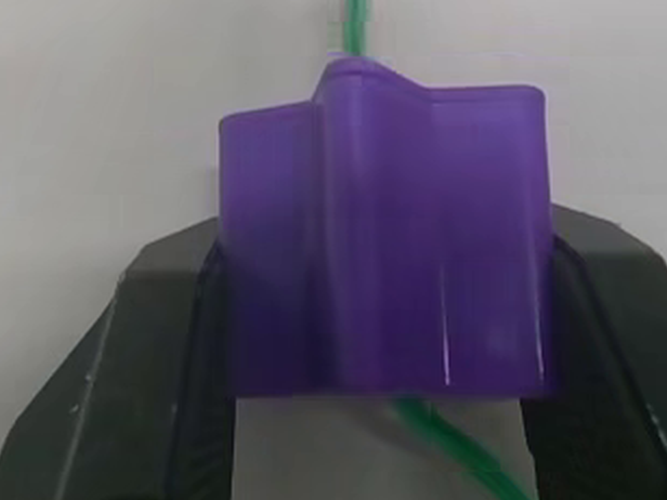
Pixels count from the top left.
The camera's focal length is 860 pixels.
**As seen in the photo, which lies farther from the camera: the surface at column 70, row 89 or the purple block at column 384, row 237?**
The surface at column 70, row 89.

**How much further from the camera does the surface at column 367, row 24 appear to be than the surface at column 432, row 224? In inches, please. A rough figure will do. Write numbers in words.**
One inch.

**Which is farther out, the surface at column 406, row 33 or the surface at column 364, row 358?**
The surface at column 406, row 33.

